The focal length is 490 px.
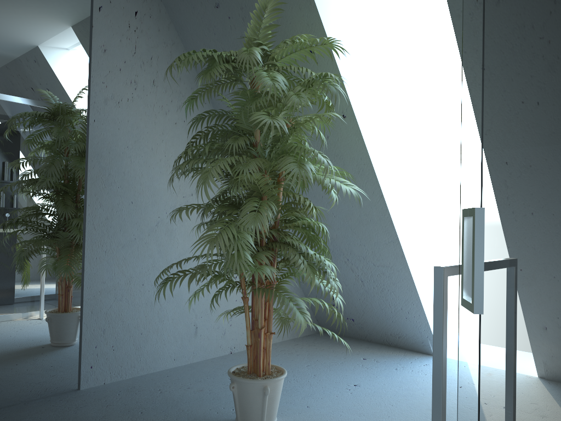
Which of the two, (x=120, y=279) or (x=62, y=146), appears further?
(x=120, y=279)

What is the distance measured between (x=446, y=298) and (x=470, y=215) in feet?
2.34

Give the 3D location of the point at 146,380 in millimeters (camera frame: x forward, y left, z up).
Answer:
(2944, 812, -1031)

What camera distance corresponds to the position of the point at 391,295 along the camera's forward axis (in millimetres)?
3560

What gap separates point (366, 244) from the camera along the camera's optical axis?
339cm

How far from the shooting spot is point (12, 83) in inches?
98.7

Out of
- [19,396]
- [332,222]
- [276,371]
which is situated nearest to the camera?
[276,371]

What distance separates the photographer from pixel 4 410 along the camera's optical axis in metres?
2.44

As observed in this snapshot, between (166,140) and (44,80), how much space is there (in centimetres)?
80

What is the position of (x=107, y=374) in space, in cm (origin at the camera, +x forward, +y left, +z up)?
(288, 102, -97)

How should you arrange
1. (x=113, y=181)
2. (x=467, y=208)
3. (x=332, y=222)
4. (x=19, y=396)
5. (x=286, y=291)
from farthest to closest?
(x=332, y=222) > (x=113, y=181) > (x=19, y=396) > (x=286, y=291) > (x=467, y=208)

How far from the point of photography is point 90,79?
2806 mm

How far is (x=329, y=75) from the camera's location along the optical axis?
6.41ft

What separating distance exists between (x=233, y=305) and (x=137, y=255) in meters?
0.90

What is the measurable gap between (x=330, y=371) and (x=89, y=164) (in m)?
2.00

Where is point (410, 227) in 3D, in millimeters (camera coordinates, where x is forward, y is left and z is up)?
(3300, -884, -113)

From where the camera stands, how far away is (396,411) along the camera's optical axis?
2.54 meters

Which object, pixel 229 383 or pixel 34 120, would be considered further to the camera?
pixel 229 383

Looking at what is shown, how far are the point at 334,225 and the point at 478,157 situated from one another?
275 cm

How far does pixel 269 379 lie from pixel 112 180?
1.51 metres

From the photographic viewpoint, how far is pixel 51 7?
2.66m

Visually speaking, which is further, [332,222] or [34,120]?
[332,222]

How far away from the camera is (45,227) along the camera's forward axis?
2.63 metres
